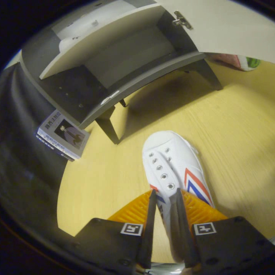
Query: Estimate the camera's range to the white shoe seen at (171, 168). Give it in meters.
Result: Approx. 0.158 m
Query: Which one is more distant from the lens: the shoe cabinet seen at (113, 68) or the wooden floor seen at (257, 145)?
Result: The shoe cabinet
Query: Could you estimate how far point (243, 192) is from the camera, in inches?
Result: Approx. 4.1 in
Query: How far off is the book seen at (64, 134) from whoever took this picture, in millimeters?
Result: Approx. 518 mm
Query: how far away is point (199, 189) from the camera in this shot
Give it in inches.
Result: Approx. 4.6 in
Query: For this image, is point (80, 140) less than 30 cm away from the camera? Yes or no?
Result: No
